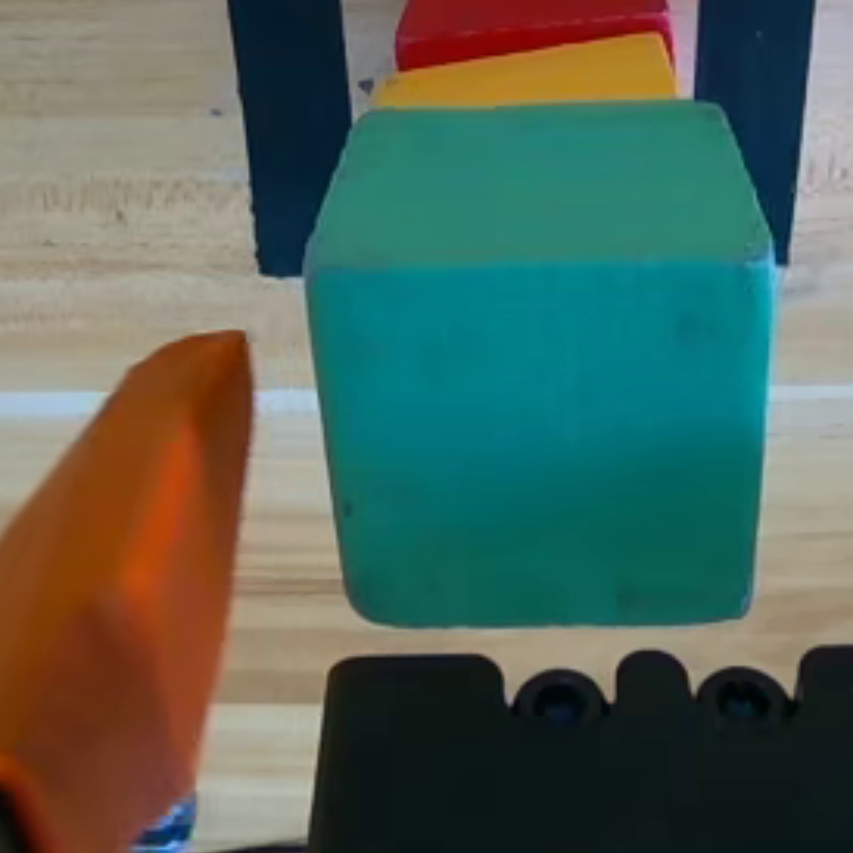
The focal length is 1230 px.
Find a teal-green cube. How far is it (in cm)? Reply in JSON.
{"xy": [540, 278], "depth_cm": 10.2}
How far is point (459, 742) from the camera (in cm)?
7.4
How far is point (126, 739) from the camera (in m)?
0.100
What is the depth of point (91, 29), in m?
0.217
